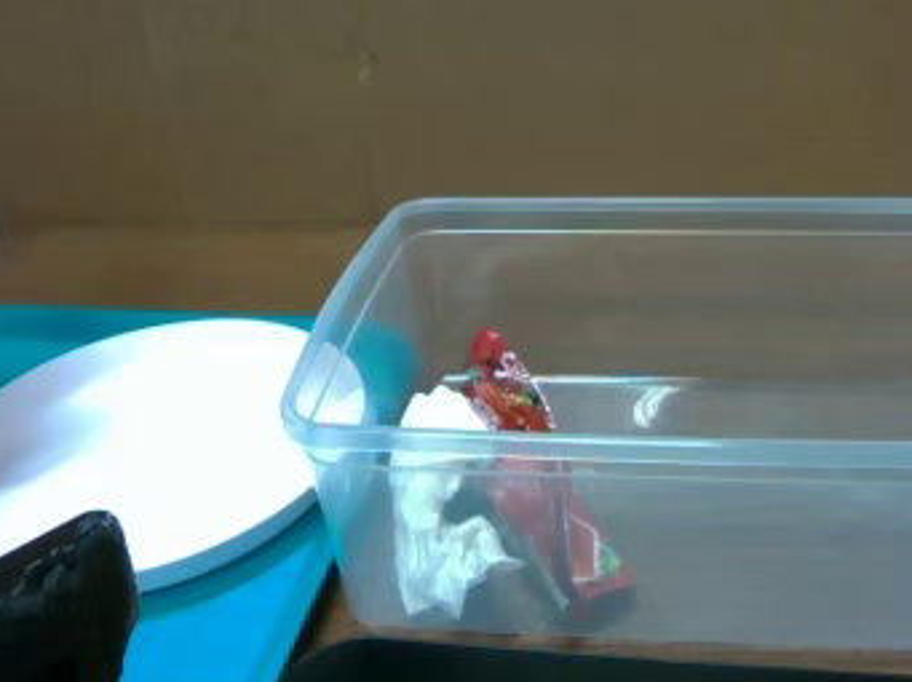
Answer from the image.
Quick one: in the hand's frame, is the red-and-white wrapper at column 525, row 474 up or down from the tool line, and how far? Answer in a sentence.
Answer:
The gripper should go 10.1 centimetres down.
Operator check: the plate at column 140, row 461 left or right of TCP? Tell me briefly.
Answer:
Left, judging by the image.
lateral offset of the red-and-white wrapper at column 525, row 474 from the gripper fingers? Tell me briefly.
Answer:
Maybe 0.6 centimetres left.
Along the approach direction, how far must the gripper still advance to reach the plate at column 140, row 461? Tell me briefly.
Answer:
Approx. 24.3 centimetres.
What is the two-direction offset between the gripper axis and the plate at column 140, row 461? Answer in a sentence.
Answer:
The gripper should go 18.5 centimetres left and 18.3 centimetres down.
